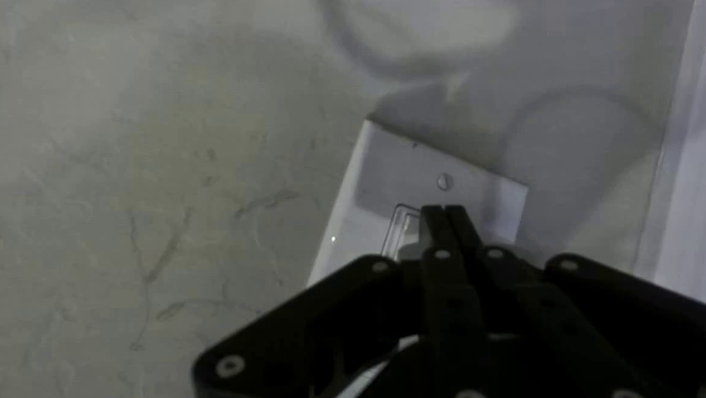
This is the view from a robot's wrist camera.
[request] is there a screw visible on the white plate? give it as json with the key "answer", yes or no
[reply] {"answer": "yes"}
[request] please estimate depth for the spot at pixel (185, 349)
Reply in plain English.
[reply] The spot at pixel (185, 349) is at a depth of 6.3 inches.
[request] What distance is the switch near (370, 224) from the camera at? Reply in plain English.
[reply] The switch near (370, 224) lies at roughly 6.9 inches from the camera.
[request] Depth reading at the spot at pixel (48, 302)? Reply in plain English.
[reply] The camera sees the spot at pixel (48, 302) at a depth of 6.0 inches.
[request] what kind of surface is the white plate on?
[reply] a scuffed, pale wall
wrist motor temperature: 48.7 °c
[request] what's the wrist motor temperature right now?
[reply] 48.7 °c
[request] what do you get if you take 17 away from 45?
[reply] 45 minus 17 is 28.
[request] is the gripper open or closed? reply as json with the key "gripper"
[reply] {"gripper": "closed"}
